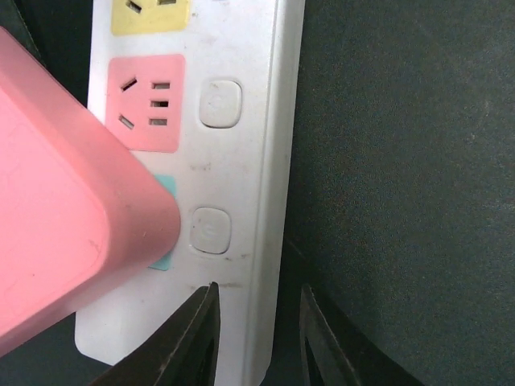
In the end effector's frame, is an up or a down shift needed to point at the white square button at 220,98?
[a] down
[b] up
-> [b] up
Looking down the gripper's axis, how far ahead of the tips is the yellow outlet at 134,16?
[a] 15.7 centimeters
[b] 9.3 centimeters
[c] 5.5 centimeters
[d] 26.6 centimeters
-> [c] 5.5 centimeters
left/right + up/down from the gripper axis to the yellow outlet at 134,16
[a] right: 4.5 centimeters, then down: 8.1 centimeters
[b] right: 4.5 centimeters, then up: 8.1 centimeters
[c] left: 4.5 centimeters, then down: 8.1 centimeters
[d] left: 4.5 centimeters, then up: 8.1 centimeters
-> [d] left: 4.5 centimeters, then up: 8.1 centimeters
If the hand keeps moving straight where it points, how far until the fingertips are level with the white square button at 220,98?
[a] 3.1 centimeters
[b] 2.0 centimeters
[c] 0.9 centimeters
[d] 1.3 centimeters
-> [a] 3.1 centimeters
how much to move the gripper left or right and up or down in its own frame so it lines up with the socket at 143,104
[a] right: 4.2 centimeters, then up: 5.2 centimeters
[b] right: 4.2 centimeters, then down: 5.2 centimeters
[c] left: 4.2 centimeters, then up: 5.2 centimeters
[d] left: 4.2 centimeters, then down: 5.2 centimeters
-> [c] left: 4.2 centimeters, then up: 5.2 centimeters
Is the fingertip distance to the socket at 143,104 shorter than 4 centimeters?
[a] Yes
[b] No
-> [b] No
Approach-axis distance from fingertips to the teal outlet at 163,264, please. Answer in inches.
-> 0.6 inches
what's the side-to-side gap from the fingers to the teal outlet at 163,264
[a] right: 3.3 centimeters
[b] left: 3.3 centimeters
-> [b] left: 3.3 centimeters
